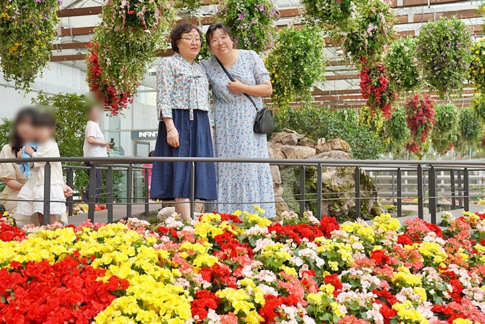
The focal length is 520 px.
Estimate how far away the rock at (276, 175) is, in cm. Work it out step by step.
Opposite edges: (274, 165), (278, 187)
Real size: about 24.7 cm
Size in pixels = sqrt((278 - 274)^2 + (187 - 165)^2) = 22 px
Distance from the camera = focal length * real size / size in pixels = 520 * 24.7 / 22 = 583.8 cm
